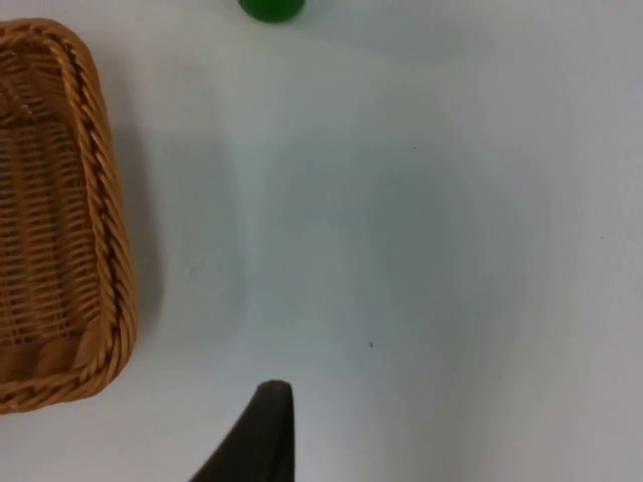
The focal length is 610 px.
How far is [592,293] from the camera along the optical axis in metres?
0.35

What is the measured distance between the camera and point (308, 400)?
34.6 cm

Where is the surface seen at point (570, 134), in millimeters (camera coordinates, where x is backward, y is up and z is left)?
(-373, 75, -151)

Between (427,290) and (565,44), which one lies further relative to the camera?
(565,44)

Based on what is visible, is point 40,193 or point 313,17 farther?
point 313,17

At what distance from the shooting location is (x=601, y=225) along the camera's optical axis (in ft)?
1.19

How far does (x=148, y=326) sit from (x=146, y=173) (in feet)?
0.31

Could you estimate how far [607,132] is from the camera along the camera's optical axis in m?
0.37

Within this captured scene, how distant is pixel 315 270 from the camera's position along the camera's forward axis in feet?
1.18

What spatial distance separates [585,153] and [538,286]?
8.8cm

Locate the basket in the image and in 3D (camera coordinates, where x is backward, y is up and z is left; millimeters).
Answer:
(101,231), at (-300, 13, 107)

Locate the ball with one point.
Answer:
(272, 9)

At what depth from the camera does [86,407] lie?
0.35 meters

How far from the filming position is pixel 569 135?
0.37 m

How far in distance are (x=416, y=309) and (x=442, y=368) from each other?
1.41 inches

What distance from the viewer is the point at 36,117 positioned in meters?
0.36

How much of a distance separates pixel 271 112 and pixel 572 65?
188 mm

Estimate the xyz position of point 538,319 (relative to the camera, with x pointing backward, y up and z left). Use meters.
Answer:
(-0.352, -0.035, -0.124)
